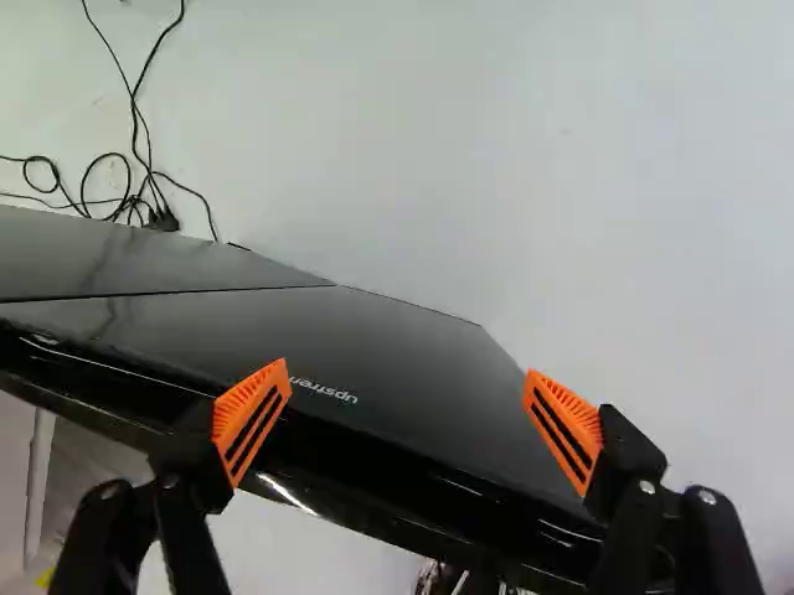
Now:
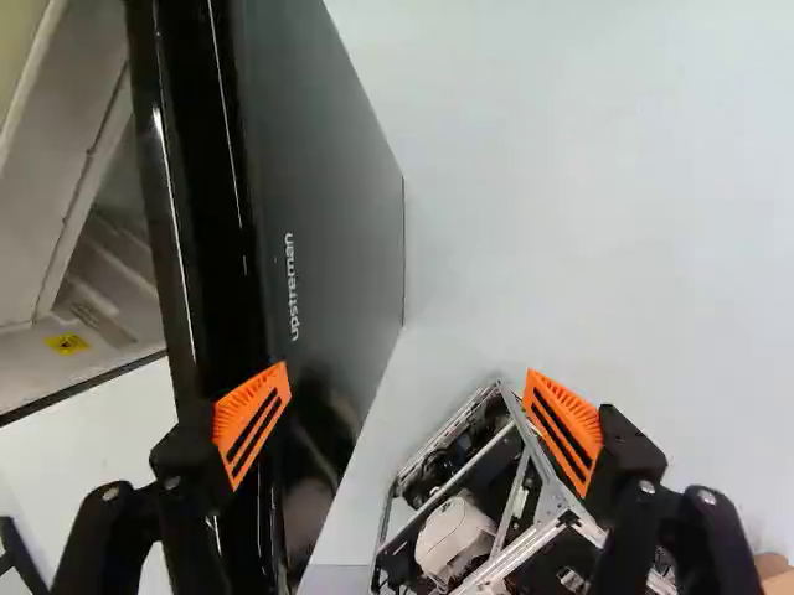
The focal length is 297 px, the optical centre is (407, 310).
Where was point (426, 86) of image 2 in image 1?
[346, 210]
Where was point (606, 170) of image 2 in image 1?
[525, 234]
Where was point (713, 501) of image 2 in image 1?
on the gripper
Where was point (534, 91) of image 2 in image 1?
[438, 188]
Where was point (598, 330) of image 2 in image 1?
[572, 379]
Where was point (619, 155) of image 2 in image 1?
[532, 218]
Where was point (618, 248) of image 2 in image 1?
[562, 298]
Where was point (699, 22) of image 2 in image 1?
[567, 85]
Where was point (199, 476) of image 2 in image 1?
on the gripper
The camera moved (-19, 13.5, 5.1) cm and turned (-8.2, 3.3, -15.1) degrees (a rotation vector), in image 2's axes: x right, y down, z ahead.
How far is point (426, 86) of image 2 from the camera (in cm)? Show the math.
Match in image 1: (346, 210)
Lens distortion: small
Without the rotation = (346, 210) rotated by (8.2, -3.3, 15.1) degrees = (360, 143)
Parallax in x = 360 − 426 = -66 px
Pixels from centre = 360 − 407 = -47 px
Depth = (focal length × move right − pixels from centre × move ahead) ÷ parallax = (297 × (-19) − (-47) × 5.1) ÷ (-66) = (-5643 − (-239.7)) ÷ (-66) = -5403.3 ÷ (-66) = 81.9 cm
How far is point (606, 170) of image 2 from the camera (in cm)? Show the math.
Match in image 1: (525, 234)
Lens distortion: small
Without the rotation = (525, 234) rotated by (8.2, -3.3, 15.1) degrees = (531, 222)
Parallax in x = 531 − 606 = -75 px
Pixels from centre = 531 − 407 = 124 px
Depth = (focal length × move right − pixels from centre × move ahead) ÷ parallax = (297 × (-19) − 124 × 5.1) ÷ (-75) = (-5643 − 632.4) ÷ (-75) = -6275.4 ÷ (-75) = 83.7 cm
